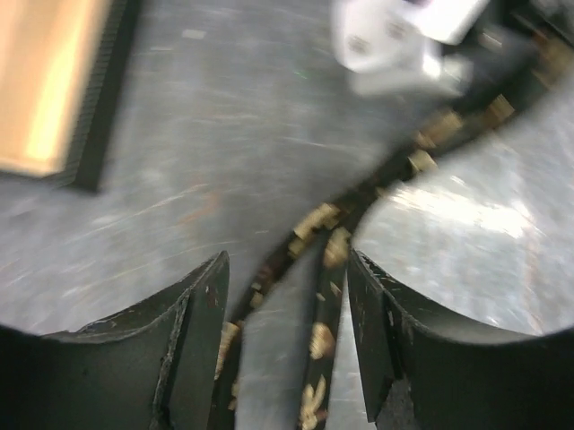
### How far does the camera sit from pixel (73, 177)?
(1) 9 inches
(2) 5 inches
(1) 9 inches

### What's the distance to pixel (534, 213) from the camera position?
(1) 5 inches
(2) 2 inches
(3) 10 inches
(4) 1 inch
(3) 10 inches

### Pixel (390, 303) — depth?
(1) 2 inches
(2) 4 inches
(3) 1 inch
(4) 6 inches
(2) 4 inches

